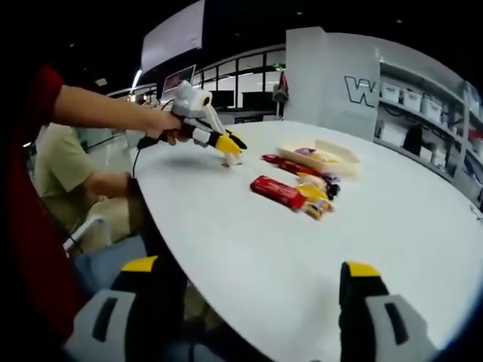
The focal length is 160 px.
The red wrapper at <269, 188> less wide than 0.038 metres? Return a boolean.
true
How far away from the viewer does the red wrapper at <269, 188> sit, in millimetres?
approx. 224 millimetres
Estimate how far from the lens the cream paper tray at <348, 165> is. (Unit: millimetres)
approx. 279 millimetres
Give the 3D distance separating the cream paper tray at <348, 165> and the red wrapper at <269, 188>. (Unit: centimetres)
approx. 19.0 centimetres
